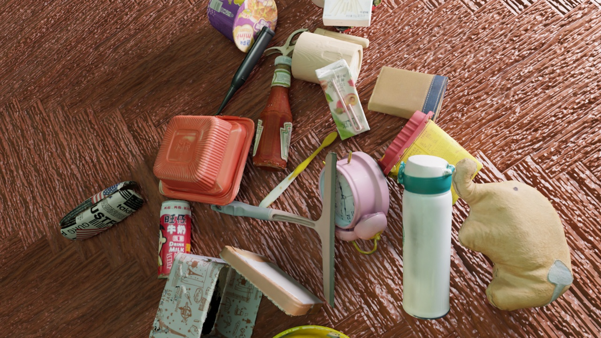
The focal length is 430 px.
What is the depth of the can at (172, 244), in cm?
75.7
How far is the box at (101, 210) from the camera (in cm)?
81.0
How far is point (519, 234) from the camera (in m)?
0.554
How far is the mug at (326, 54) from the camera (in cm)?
76.7
